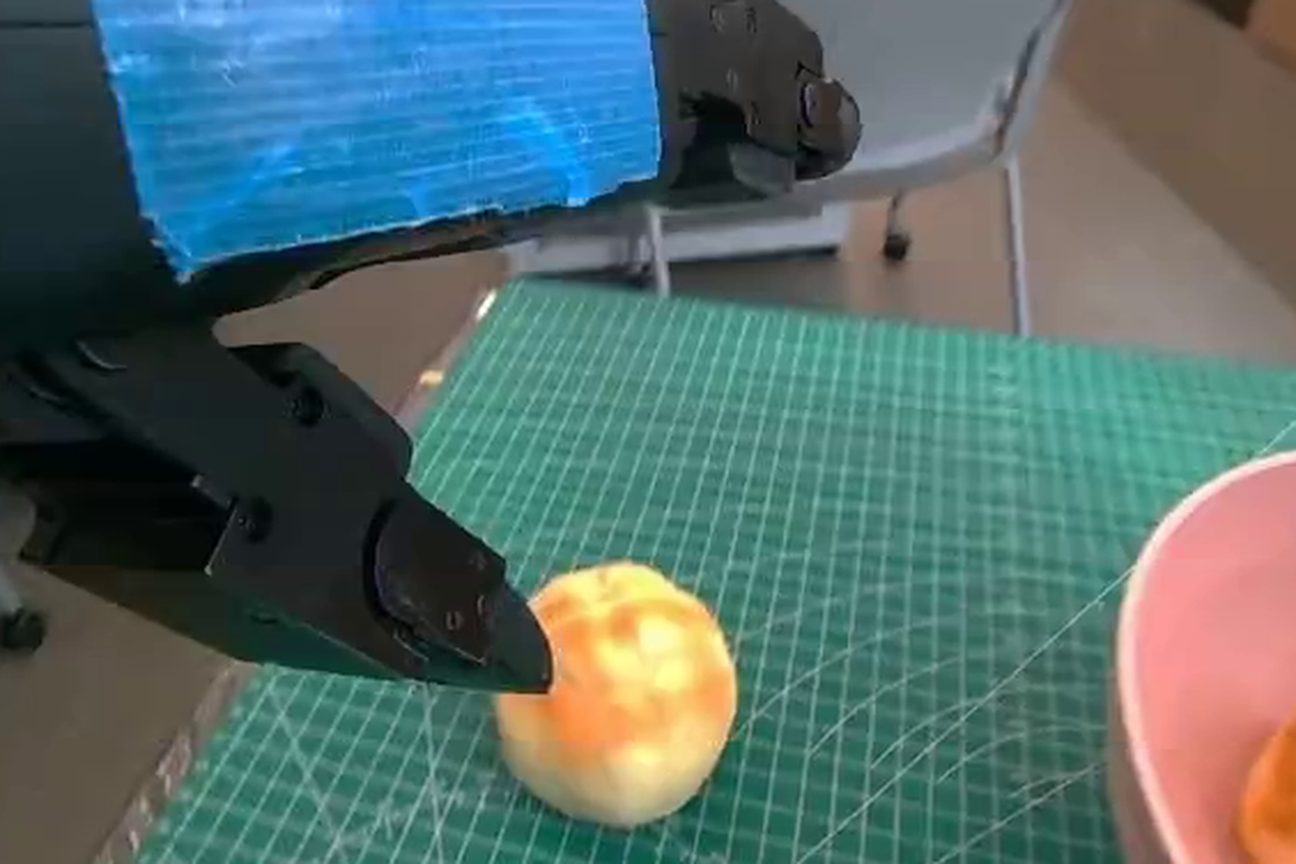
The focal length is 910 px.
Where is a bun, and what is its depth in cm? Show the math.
Pixel: (619, 692)
Endpoints: (577, 816), (662, 575)
Size in pixels = √((662 - 577)² + (816 - 575)²) = 256 px
Actual size ≈ 7.5 cm
Depth = focal length · actual size / size in pixels = 910 · 7.5 / 256 = 26.7 cm
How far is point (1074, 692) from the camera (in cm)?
30.2
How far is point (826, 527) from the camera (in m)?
0.360
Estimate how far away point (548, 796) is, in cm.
26.7
